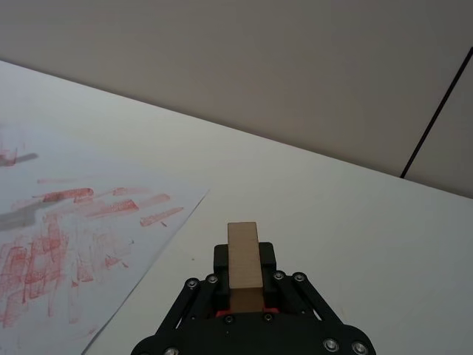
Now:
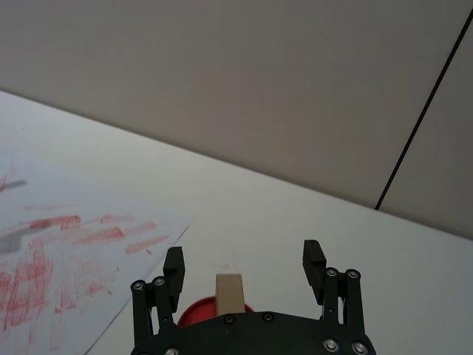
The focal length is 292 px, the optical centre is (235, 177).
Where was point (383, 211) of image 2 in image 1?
[410, 179]
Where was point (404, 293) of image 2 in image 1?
[432, 266]
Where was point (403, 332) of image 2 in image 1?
[432, 305]
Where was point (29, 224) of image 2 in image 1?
[42, 197]
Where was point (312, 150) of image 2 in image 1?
[333, 115]
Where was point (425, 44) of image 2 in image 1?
out of view
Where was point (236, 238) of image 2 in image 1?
[253, 209]
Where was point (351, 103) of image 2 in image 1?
[378, 61]
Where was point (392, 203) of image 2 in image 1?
[419, 171]
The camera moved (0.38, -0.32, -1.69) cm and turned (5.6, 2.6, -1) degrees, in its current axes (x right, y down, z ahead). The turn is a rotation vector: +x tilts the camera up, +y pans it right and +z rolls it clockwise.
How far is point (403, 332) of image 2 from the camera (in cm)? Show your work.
In image 1: (432, 305)
Lens distortion: small
Without the rotation = (432, 305) rotated by (-5.6, -2.6, 1) degrees = (420, 340)
Parallax in x = 420 - 403 = 17 px
Pixels from centre = 420 - 235 = 185 px
Depth = (focal length * move right - pixels from centre * move ahead) / parallax = (292 * 0.38 - 185 * (-1.69)) / 17 = (110.96 - (-312.65)) / 17 = 423.61 / 17 = 24.9 cm
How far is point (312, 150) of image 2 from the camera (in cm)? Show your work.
In image 1: (333, 115)
Lens distortion: small
Without the rotation = (333, 115) rotated by (-5.6, -2.6, 1) degrees = (318, 147)
Parallax in x = 318 - 312 = 6 px, too small to triangulate
Depth ~ 38.8 cm
